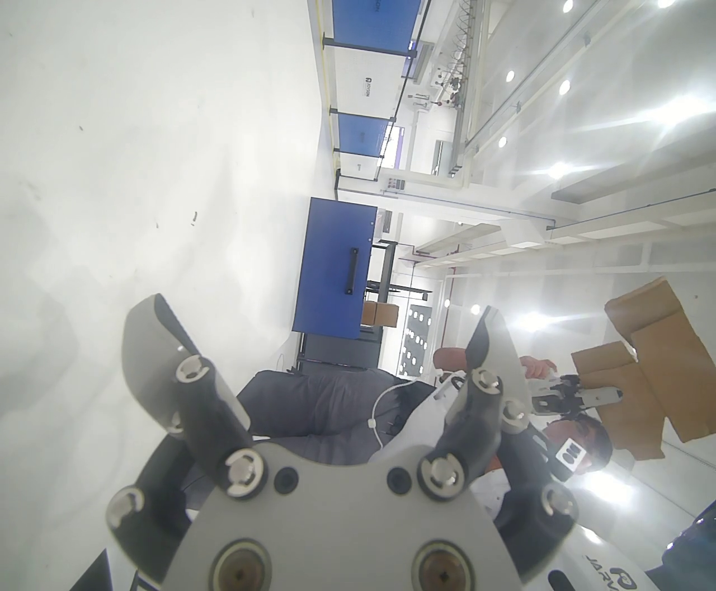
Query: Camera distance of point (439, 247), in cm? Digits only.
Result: 738.8
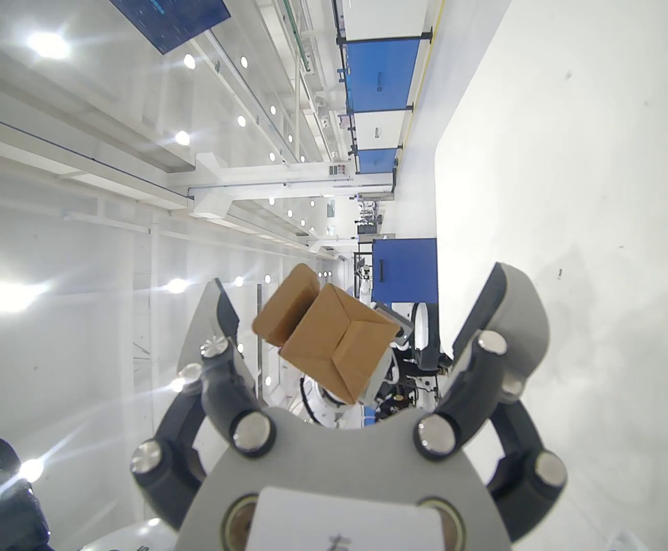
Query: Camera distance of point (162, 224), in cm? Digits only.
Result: 447.8
